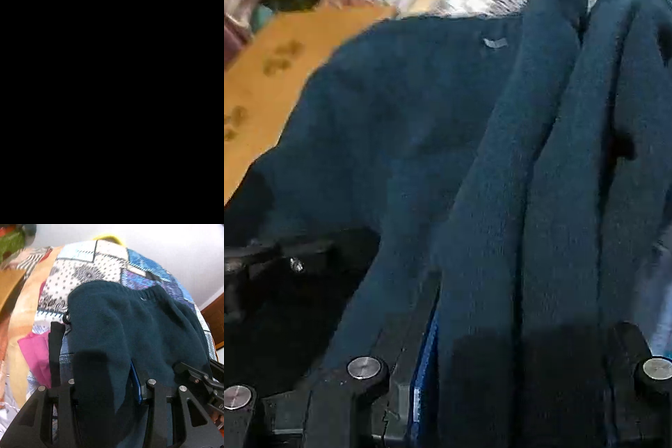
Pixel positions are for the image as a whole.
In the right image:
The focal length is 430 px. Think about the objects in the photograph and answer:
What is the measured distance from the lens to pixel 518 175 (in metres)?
0.094

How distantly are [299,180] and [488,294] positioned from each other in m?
0.100

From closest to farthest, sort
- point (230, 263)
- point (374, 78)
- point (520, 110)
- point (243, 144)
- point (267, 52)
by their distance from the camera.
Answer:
point (520, 110) → point (230, 263) → point (374, 78) → point (243, 144) → point (267, 52)

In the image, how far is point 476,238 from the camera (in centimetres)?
9.1

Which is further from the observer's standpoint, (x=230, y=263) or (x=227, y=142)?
(x=227, y=142)

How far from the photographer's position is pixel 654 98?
0.321ft

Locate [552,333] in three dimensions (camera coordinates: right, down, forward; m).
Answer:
(0.020, 0.021, 0.080)

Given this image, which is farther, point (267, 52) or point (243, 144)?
point (267, 52)

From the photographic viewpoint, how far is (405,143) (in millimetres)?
140

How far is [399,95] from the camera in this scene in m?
0.149

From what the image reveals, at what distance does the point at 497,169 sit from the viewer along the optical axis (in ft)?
0.312

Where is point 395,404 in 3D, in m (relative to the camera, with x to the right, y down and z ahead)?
(-0.009, 0.030, 0.068)

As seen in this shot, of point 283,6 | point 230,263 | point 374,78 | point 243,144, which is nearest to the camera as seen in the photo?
point 230,263

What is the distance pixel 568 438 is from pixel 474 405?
0.77 inches

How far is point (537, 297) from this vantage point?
83mm

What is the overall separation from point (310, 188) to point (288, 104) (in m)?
0.382

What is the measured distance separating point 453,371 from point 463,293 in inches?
0.63

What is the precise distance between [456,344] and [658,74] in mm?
86

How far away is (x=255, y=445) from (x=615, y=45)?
0.403ft

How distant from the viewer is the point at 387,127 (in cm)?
14.8

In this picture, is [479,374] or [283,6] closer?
[479,374]

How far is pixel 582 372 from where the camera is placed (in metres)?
0.077

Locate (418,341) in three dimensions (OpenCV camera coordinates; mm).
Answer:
(-6, 22, 80)
